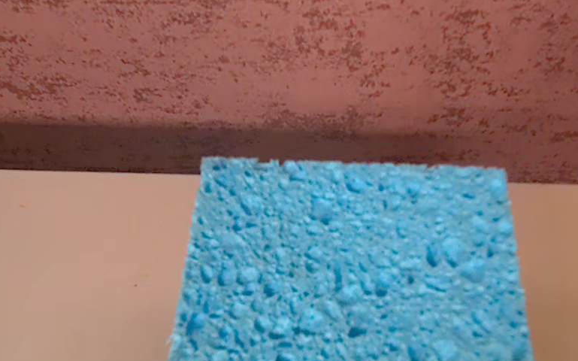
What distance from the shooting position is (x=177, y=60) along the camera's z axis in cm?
34.9

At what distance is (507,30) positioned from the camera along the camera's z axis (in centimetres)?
32.0

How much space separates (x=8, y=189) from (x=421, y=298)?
0.149 meters

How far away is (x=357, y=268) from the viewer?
4.02 inches

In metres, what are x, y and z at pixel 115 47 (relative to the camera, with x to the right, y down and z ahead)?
(-0.106, -0.073, 0.348)

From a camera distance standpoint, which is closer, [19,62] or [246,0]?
[246,0]

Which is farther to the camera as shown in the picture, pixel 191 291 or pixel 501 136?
pixel 501 136

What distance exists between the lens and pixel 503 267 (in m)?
0.100

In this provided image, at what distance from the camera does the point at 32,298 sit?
0.149 metres

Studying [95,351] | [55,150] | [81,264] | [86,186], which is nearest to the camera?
[95,351]

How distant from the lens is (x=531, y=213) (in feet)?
0.558

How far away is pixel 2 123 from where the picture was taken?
0.390 metres

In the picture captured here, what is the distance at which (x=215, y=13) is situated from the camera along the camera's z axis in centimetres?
32.9

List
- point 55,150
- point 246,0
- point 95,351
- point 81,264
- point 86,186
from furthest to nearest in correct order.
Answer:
point 55,150 → point 246,0 → point 86,186 → point 81,264 → point 95,351

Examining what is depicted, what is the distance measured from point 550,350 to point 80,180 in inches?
6.34

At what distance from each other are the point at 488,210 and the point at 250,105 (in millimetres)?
270

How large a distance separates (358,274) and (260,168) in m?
0.034

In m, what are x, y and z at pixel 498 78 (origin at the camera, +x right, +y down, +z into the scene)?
(0.140, -0.061, 0.339)

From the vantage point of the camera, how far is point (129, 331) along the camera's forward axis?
0.458 ft

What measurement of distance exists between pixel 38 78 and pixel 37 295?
0.822ft

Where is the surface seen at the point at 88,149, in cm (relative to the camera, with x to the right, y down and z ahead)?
(-14.5, -1.7, 39.8)

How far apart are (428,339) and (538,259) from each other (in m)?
0.083

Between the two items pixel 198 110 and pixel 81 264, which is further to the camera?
pixel 198 110
